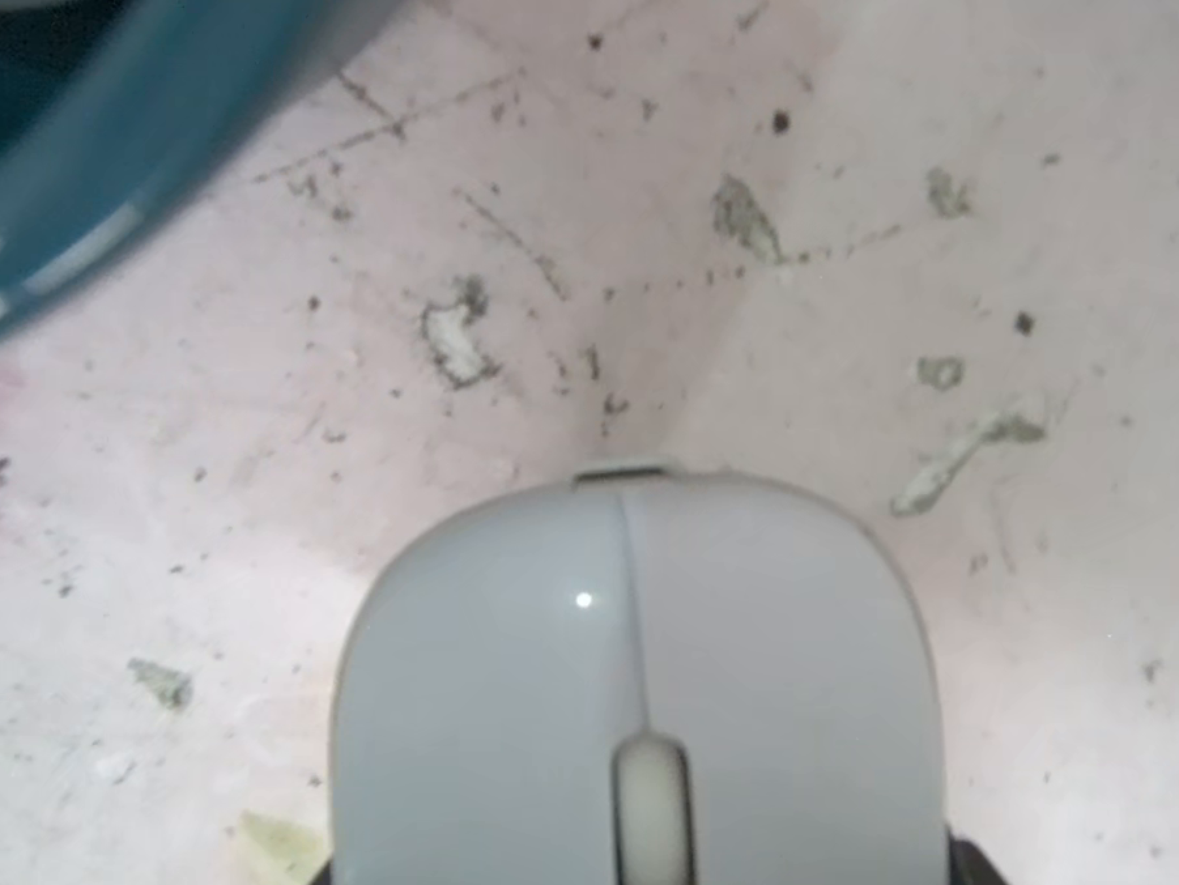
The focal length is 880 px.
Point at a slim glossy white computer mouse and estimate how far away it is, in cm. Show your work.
Position in the image: (646, 761)
Endpoints: (335, 837), (946, 837)
Apparent size = 946 − 335 = 611 px
Physical size ≈ 5.3 cm
Depth = focal length × physical size / apparent size = 880 × 5.3 / 611 = 7.6 cm
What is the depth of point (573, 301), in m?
0.108
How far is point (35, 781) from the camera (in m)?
0.128
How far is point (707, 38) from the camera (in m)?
0.100
